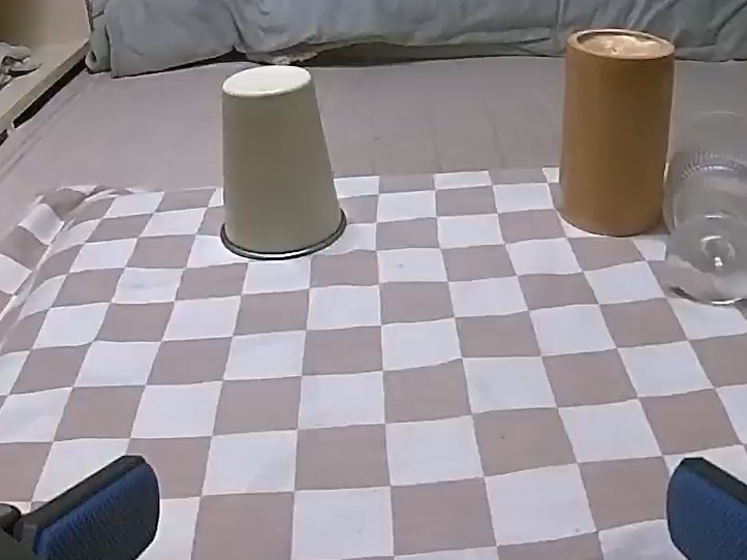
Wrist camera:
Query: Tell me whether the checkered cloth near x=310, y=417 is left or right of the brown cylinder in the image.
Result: left
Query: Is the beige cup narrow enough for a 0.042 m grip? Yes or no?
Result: no
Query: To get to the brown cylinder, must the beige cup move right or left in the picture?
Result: right
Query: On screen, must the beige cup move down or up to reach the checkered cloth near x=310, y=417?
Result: down
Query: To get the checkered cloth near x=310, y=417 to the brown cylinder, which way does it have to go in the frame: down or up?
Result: up
